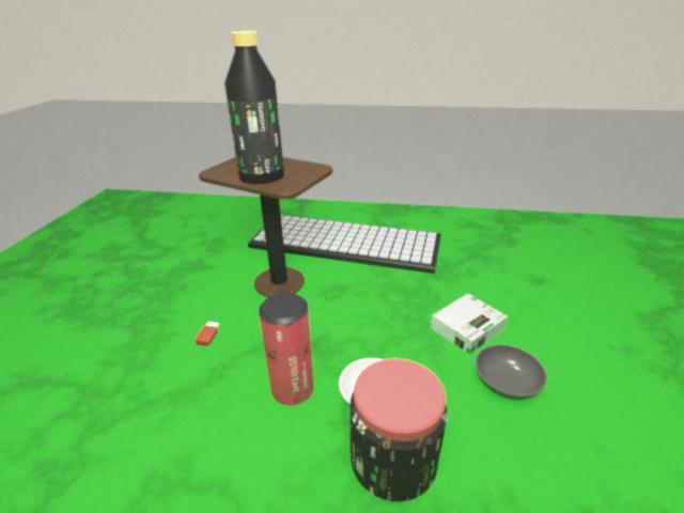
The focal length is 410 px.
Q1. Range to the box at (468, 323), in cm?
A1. 56.9 cm

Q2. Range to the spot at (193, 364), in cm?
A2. 54.5 cm

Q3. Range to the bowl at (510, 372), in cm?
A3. 52.0 cm

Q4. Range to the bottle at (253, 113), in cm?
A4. 50.0 cm

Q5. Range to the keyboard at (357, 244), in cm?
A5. 77.5 cm

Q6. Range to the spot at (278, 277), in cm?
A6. 67.5 cm

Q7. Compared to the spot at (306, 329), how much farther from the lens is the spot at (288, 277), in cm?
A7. 26.1 cm

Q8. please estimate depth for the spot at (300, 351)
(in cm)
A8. 44.4 cm

